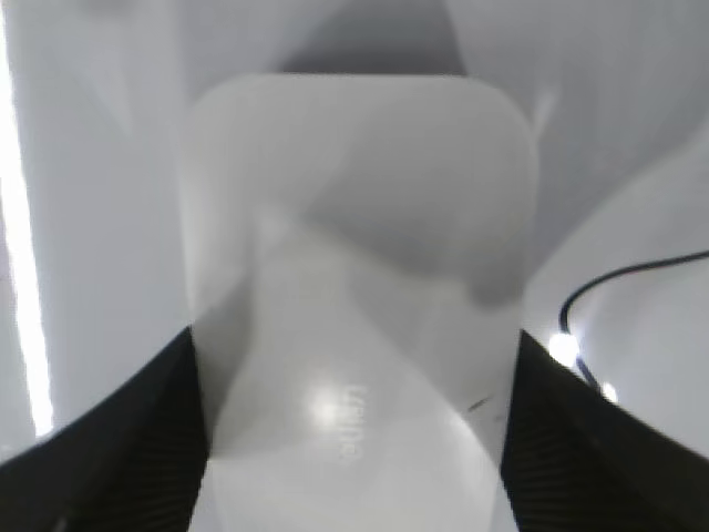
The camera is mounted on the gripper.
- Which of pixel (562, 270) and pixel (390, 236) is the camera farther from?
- pixel (562, 270)
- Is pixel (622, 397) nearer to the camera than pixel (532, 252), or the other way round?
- pixel (532, 252)
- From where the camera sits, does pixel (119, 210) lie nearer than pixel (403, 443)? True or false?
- false
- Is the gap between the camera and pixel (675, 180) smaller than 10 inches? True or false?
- true
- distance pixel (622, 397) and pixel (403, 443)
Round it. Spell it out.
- three inches
